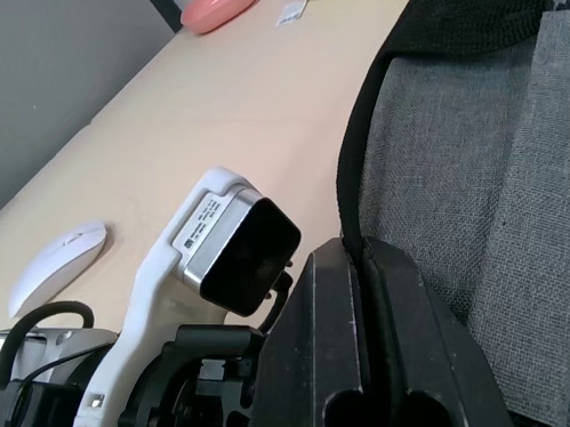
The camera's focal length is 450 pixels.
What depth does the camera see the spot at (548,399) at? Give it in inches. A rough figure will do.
About 3 in.

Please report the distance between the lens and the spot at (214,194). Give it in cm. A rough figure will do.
About 17 cm from the camera.

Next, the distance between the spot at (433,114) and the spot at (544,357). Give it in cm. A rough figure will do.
Just about 7 cm.

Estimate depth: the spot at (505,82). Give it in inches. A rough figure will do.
Estimated at 5 in.

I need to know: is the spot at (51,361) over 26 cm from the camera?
No

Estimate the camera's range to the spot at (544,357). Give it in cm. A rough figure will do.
Close to 7 cm.

